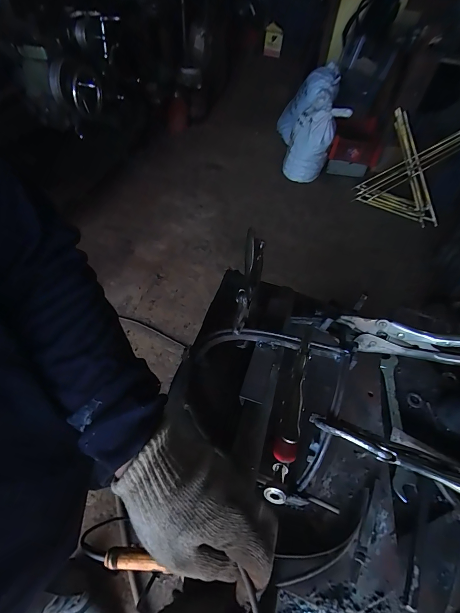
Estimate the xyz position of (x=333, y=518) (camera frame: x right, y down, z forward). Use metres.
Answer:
(0.115, 0.235, 0.354)

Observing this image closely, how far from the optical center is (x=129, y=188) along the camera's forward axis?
2.036m

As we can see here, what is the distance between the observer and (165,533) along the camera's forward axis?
0.750 ft

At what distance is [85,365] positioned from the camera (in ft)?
0.851

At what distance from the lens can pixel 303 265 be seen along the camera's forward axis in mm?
2130

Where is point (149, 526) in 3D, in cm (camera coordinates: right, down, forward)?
(-5.8, 16.0, 23.2)

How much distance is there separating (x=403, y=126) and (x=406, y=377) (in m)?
2.275

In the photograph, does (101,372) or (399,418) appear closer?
(101,372)

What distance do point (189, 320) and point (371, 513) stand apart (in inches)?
47.29

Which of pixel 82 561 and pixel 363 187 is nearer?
pixel 82 561

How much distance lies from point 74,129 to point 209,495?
1728 mm

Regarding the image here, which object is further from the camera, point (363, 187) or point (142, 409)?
point (363, 187)

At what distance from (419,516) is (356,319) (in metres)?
0.231

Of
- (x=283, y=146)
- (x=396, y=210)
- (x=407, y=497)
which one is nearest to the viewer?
(x=407, y=497)

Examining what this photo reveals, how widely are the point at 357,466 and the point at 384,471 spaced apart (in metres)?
0.031

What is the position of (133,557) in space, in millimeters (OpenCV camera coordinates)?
(-161, 417, 533)

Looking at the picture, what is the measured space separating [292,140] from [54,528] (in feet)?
8.054

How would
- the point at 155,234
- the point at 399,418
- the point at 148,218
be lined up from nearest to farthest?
1. the point at 399,418
2. the point at 155,234
3. the point at 148,218

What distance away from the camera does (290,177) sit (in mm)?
2254

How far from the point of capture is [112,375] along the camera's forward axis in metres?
0.263

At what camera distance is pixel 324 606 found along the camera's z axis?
30.8 cm

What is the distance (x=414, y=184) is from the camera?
7.360 feet

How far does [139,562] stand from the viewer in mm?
531
